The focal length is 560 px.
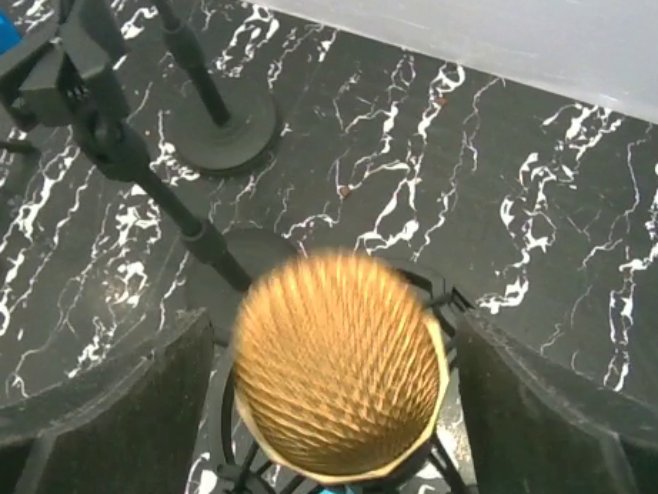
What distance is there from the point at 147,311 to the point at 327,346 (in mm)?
427

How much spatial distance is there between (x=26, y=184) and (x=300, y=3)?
337 millimetres

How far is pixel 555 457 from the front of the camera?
0.258ft

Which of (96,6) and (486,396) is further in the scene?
(96,6)

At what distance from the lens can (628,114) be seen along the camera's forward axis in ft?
1.705

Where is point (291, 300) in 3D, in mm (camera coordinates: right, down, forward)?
(-8, 11, 118)

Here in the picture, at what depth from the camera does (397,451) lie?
0.119m

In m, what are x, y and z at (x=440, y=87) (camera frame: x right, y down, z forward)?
(0.110, -0.157, 0.553)

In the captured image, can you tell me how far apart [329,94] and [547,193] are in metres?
0.231

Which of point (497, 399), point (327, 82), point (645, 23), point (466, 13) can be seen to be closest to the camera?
point (497, 399)

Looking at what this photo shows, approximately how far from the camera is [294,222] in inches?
20.45

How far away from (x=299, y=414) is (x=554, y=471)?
1.97 inches

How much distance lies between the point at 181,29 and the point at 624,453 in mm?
432

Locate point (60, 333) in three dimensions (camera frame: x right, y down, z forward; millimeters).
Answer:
(-243, 78, 507)

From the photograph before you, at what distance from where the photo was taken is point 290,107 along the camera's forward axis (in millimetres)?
563

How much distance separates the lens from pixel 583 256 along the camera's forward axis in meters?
0.479

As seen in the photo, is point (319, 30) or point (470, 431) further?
point (319, 30)

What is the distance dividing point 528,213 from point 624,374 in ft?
0.509

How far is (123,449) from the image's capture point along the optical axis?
3.36 inches

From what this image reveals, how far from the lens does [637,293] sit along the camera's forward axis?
1.519 feet

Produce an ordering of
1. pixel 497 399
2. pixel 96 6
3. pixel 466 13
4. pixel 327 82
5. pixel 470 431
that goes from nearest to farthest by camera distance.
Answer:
pixel 497 399
pixel 470 431
pixel 96 6
pixel 466 13
pixel 327 82

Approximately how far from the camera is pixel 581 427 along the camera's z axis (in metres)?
0.073

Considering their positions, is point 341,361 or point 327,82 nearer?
point 341,361
